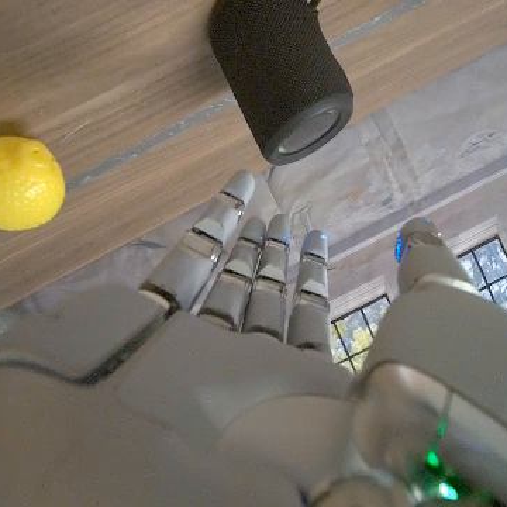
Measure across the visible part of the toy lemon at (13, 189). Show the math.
Physical size ≈ 6.5 cm
Edges: (13, 134), (13, 230)
Size in pixels = 230 − 134 = 96 px
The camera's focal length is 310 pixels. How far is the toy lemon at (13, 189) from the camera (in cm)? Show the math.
Depth = focal length × physical size ÷ size in pixels = 310 × 6.5 ÷ 96 = 21.0 cm
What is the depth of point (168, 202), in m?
0.49
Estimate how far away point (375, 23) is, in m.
0.33
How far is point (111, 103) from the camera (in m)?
0.25
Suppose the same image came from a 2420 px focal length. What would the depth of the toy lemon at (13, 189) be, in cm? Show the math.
Depth = focal length × physical size ÷ size in pixels = 2420 × 6.5 ÷ 96 = 163.9 cm
